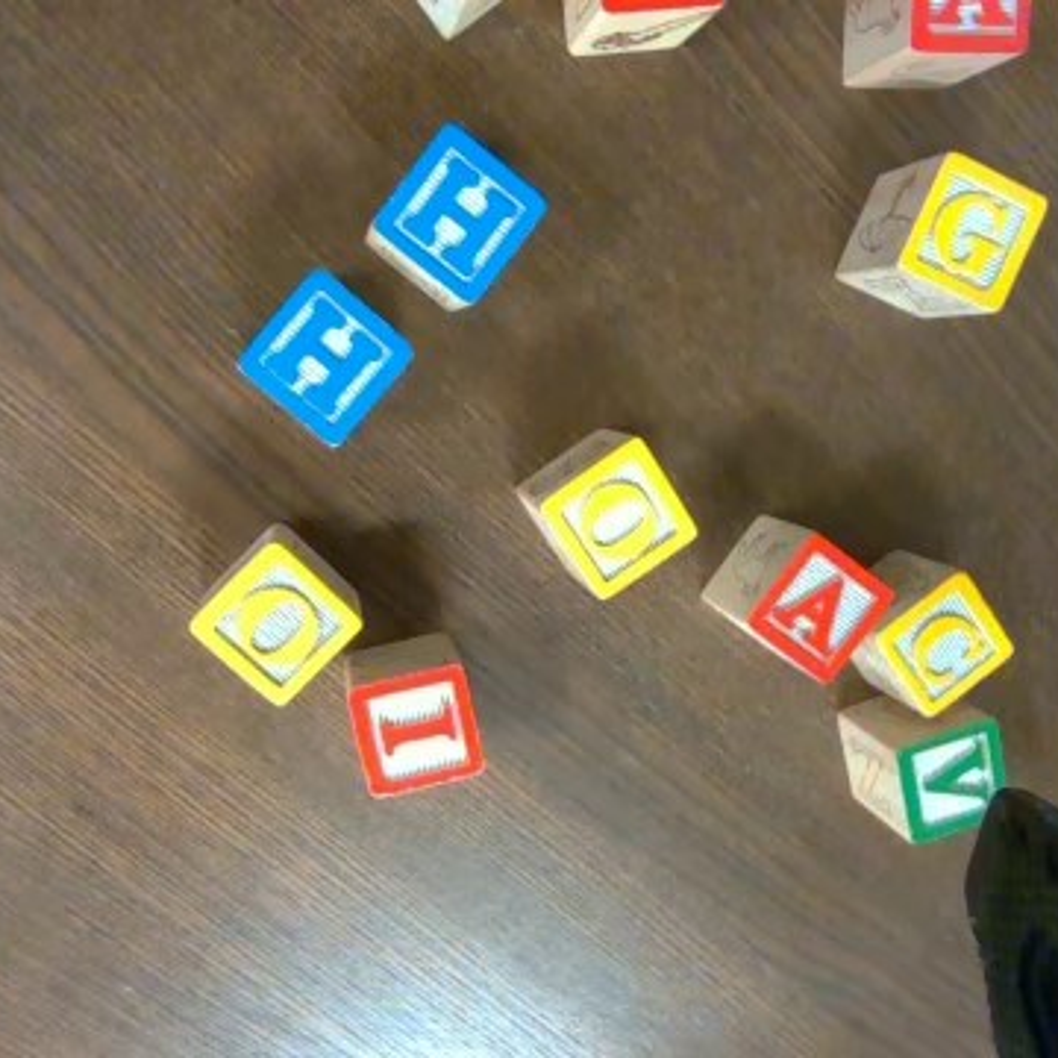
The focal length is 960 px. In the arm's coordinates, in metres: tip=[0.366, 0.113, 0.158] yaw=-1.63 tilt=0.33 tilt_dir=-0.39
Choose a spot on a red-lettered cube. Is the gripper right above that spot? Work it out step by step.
Red-lettered cube: at (412, 700)
Spot straight below the gripper: (367, 568)
Error right in the image ≈ 0.010 m
Error up in the image ≈ -0.027 m
Image right, in the arm's axes = (cos(yaw), sin(yaw)) = (cos(-1.63), sin(-1.63)) = (-0.059, -0.998)
Image up, in the arm's axes = (-sin(yaw), cos(yaw)) = (0.998, -0.059)
Move = error right × image right + error up × image up = 0.010 × (-0.059, -0.998) + (-0.027) × (0.998, -0.059) = (-0.028, -0.008) m
New position = tip + move = (0.366, 0.113) + (-0.028, -0.008) = (0.338, 0.105) m
Length of the move = √((-0.028)² + (-0.008)²) = 0.029 m
Lined up (within 0.02 m)? 0.029 ≥ 0.02, so no
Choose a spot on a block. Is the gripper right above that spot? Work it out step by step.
Block: at (280, 615)
Spot straight below the gripper: (367, 568)
Error right in the image ≈ -0.022 m
Error up in the image ≈ -0.005 m
Image right, in the arm's axes = (cos(yaw), sin(yaw)) = (cos(-1.63), sin(-1.63)) = (-0.059, -0.998)
Image up, in the arm's axes = (-sin(yaw), cos(yaw)) = (0.998, -0.059)
Move = error right × image right + error up × image up = -0.022 × (-0.059, -0.998) + (-0.005) × (0.998, -0.059) = (-0.004, 0.022) m
New position = tip + move = (0.366, 0.113) + (-0.004, 0.022) = (0.362, 0.135) m
Length of the move = √((-0.004)² + 0.022²) = 0.022 m
Lined up (within 0.02 m)? 0.022 ≥ 0.02, so no
